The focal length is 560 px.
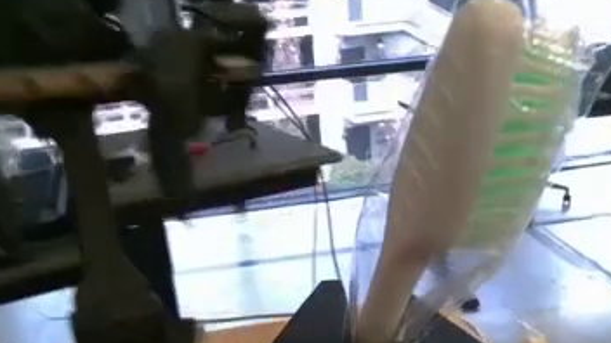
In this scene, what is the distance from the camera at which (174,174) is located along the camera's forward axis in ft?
0.730

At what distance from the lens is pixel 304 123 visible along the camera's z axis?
3.903 metres

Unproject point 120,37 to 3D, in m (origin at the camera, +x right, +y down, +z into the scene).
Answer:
(-0.079, -0.057, 0.244)

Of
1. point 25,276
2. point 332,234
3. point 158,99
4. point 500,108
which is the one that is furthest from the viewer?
point 332,234

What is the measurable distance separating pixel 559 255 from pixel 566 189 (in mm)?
902

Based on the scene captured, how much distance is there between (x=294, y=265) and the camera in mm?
2936

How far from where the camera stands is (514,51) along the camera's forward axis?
65 millimetres

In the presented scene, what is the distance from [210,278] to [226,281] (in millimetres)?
93

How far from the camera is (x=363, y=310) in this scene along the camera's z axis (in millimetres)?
80

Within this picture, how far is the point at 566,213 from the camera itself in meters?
3.311

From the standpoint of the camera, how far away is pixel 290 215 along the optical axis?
3.675 metres

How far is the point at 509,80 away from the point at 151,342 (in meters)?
0.577

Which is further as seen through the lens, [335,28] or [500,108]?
[335,28]

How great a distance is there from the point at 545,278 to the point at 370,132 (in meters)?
1.673

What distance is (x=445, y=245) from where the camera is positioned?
2.85 inches

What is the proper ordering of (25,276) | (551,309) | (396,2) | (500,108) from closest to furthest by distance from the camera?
(500,108), (25,276), (551,309), (396,2)

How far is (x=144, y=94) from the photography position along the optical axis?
0.228m

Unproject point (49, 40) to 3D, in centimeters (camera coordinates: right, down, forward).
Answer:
(-10.4, -5.3, 23.2)

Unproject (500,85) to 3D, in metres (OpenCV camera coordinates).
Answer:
(0.023, -0.010, 0.066)

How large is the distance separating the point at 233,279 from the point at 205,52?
267.9 cm

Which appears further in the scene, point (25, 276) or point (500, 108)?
point (25, 276)

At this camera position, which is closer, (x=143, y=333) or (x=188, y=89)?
(x=188, y=89)

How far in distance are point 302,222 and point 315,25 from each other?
129.3cm
